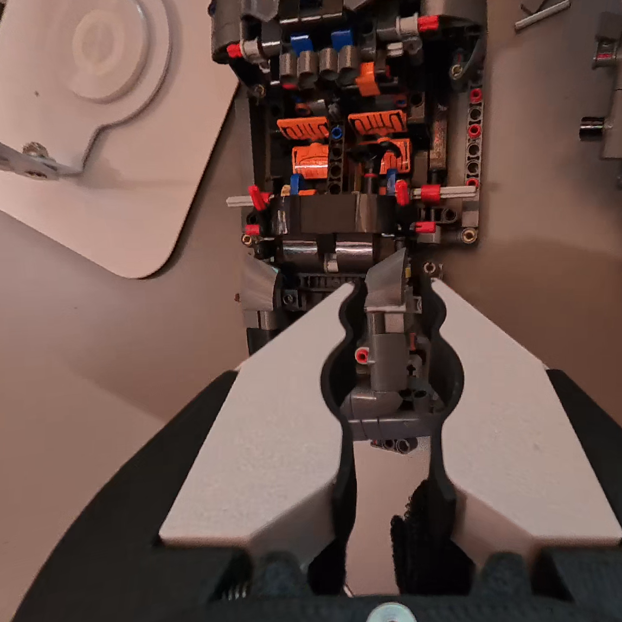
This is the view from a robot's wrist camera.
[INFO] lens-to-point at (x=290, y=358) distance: 3.9 inches
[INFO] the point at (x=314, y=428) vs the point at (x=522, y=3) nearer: the point at (x=314, y=428)
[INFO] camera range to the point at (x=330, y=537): 2.9 inches
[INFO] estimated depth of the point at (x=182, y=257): 10.5 inches
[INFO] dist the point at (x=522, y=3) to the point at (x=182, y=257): 8.4 inches
